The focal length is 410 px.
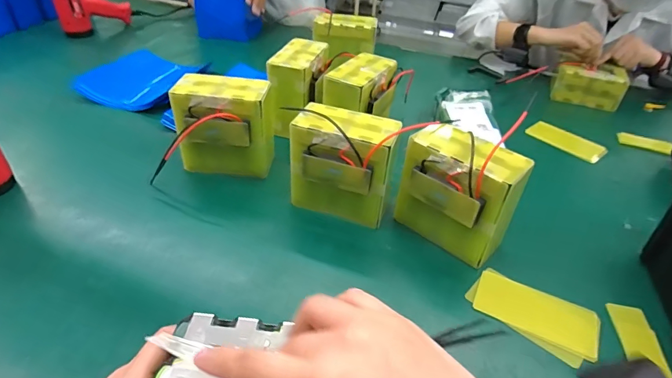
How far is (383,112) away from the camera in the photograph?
0.77 metres

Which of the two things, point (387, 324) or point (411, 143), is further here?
point (411, 143)

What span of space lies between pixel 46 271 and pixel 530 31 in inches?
42.86

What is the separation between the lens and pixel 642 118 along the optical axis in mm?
948

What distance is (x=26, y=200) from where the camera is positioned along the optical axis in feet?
2.12

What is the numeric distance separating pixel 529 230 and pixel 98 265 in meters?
0.77

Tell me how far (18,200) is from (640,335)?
88.1 cm

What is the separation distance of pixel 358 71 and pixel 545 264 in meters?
0.51

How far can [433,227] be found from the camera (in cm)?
56.5

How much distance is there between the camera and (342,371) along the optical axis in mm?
173

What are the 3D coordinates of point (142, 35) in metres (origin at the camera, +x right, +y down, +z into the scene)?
(-0.624, -0.495, 1.317)

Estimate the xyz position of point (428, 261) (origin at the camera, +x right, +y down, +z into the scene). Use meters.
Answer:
(0.127, 0.099, 0.563)

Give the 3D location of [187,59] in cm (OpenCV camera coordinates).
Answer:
(-48.0, -42.0, 132.4)

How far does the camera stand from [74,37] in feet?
3.83

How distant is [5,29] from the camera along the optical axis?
1.14m

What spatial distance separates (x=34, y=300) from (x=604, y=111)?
3.643ft

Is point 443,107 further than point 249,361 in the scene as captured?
Yes

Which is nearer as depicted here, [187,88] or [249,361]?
[249,361]

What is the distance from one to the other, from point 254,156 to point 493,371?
45.4 centimetres

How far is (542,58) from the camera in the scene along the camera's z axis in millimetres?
1127

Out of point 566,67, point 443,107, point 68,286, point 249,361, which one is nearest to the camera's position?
point 249,361

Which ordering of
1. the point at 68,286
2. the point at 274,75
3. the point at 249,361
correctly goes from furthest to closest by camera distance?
1. the point at 274,75
2. the point at 68,286
3. the point at 249,361

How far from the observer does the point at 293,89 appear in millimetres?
722
